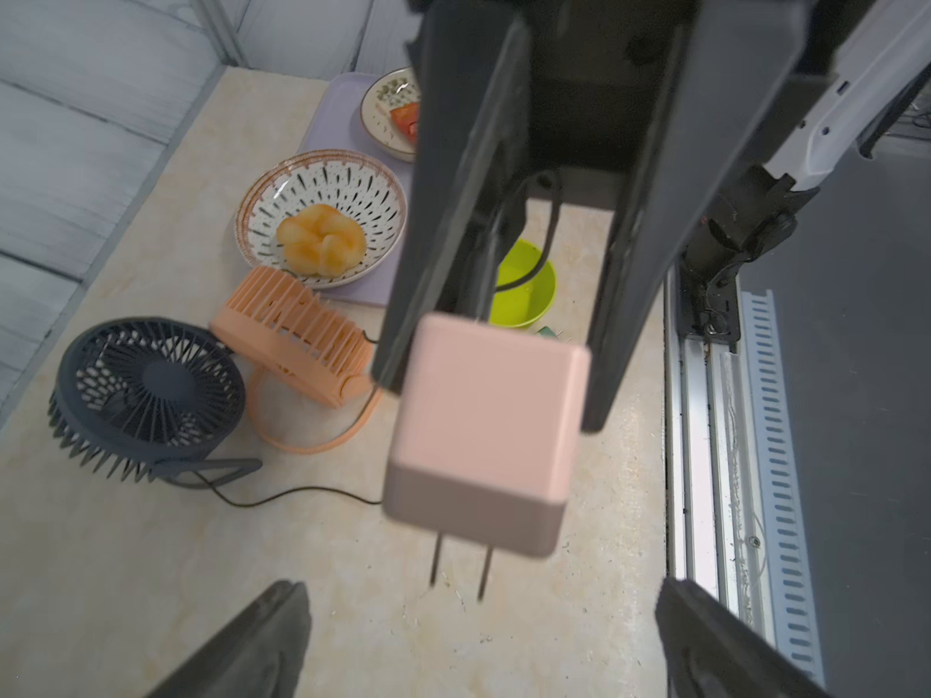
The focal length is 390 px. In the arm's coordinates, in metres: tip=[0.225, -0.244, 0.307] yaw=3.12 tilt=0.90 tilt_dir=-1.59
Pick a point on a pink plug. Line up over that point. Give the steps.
Pink plug: pixel (488, 421)
Going straight down, the gripper lands at: (470, 565)
Gap right in the image ≈ 0.004 m
Gap up in the image ≈ 0.029 m
Image right, in the arm's axes = (cos(yaw), sin(yaw)) = (cos(3.12), sin(3.12)) = (-1.000, 0.022)
Image up, in the arm's axes = (-sin(yaw), cos(yaw)) = (-0.022, -1.000)
Move = gap right * image right + gap up * image up = 0.004 * (-1.000, 0.022) + 0.029 * (-0.022, -1.000) = (-0.005, -0.029) m
New position = tip + move = (0.225, -0.244) + (-0.005, -0.029) = (0.220, -0.273) m
Distance to move = sqrt((-0.005)^2 + (-0.029)^2) = 0.029 m
Already lined up (within 0.02 m)? 0.029 >= 0.02, so no
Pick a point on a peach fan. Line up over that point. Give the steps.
Peach fan: pixel (292, 331)
Going straight down, the gripper lands at: (470, 565)
Gap right in the image ≈ -0.140 m
Gap up in the image ≈ 0.159 m
Image right, in the arm's axes = (cos(yaw), sin(yaw)) = (cos(3.12), sin(3.12)) = (-1.000, 0.022)
Image up, in the arm's axes = (-sin(yaw), cos(yaw)) = (-0.022, -1.000)
Move = gap right * image right + gap up * image up = -0.140 * (-1.000, 0.022) + 0.159 * (-0.022, -1.000) = (0.137, -0.162) m
New position = tip + move = (0.225, -0.244) + (0.137, -0.162) = (0.362, -0.406) m
Distance to move = sqrt(0.137^2 + (-0.162)^2) = 0.212 m
Already lined up (within 0.02 m)? 0.212 >= 0.02, so no
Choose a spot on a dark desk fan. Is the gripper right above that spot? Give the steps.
Dark desk fan: pixel (146, 392)
Going straight down, the gripper lands at: (470, 565)
Gap right in the image ≈ -0.265 m
Gap up in the image ≈ 0.120 m
Image right, in the arm's axes = (cos(yaw), sin(yaw)) = (cos(3.12), sin(3.12)) = (-1.000, 0.022)
Image up, in the arm's axes = (-sin(yaw), cos(yaw)) = (-0.022, -1.000)
Move = gap right * image right + gap up * image up = -0.265 * (-1.000, 0.022) + 0.120 * (-0.022, -1.000) = (0.262, -0.126) m
New position = tip + move = (0.225, -0.244) + (0.262, -0.126) = (0.487, -0.370) m
Distance to move = sqrt(0.262^2 + (-0.126)^2) = 0.291 m
Lined up (within 0.02 m)? 0.291 >= 0.02, so no
